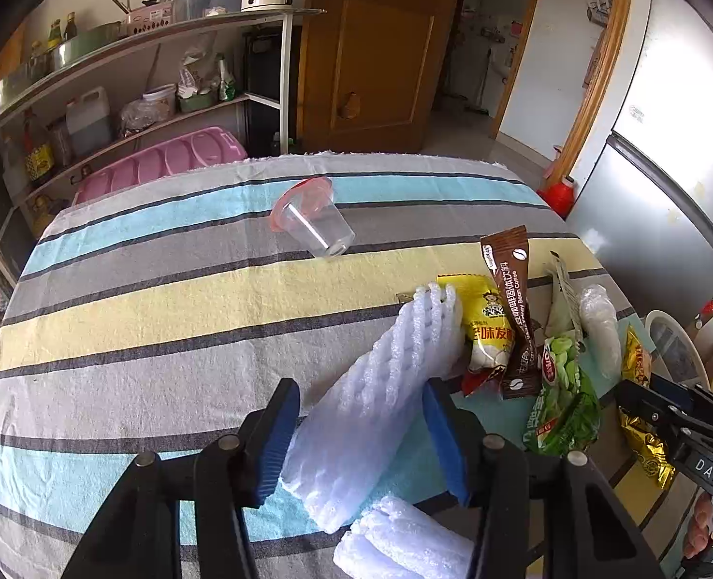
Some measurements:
Quick one: depth of the wooden door near 375,57? (Unit: centimetres) Number only.
Answer: 93.5
How far away does the yellow packet near 487,326 sit from the point where this was shot? (Unit: centimetres) Number only.
Answer: 13.0
What's the distance from my viewpoint to the point at 291,161? (Unit: centimetres) Number only.
Answer: 26.8
Tell me how far into the scene the striped tablecloth near 172,307 sits, measured from the camera. (Unit: centimetres) Number only.
Answer: 15.0
For this image, determine the depth of the brown coffee sachet near 511,307. (Unit: centimetres) Number only.
Answer: 13.2
